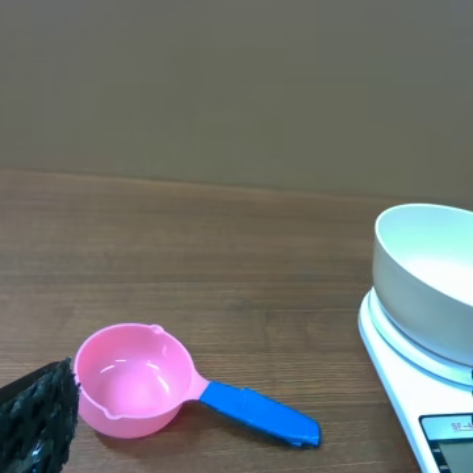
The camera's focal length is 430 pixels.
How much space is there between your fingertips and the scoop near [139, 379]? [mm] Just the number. 227
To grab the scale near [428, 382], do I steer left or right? right
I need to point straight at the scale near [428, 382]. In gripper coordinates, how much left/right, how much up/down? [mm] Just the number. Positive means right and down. [106, 160]
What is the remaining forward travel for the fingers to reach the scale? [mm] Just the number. 161
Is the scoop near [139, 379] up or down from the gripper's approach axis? down
